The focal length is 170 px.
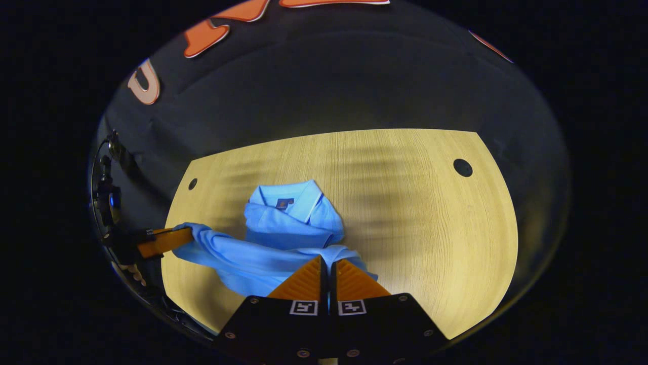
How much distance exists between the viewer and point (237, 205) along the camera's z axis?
36.8 centimetres

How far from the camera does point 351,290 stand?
83mm

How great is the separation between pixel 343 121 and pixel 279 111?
0.161 metres

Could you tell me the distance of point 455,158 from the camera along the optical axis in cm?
30.1

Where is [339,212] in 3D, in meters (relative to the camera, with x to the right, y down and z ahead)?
(0.027, 0.055, 0.304)

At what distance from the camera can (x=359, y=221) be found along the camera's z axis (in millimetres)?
285

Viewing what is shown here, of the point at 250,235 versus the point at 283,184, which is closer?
the point at 250,235

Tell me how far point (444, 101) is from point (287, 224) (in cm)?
45.7

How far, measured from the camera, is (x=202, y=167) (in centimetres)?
51.9

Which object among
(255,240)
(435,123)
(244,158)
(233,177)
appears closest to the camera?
(255,240)

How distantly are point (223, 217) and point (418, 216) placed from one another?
1.468 ft

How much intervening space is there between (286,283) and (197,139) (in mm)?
611

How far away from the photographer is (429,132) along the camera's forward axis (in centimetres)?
35.9

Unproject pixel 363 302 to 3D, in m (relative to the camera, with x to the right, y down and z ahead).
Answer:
(0.020, 0.069, 0.063)

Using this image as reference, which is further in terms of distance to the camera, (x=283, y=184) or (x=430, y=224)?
(x=283, y=184)

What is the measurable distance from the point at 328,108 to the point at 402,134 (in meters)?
0.207

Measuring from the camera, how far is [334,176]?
1.156 feet

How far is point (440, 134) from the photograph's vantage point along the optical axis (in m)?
0.350

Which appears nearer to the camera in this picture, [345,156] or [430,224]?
[430,224]

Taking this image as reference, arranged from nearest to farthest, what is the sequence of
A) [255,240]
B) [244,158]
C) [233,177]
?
[255,240]
[233,177]
[244,158]

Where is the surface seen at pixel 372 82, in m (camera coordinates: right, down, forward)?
(0.092, -0.226, 0.242)

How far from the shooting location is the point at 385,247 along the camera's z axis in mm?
247

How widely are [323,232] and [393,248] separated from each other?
12.8 cm
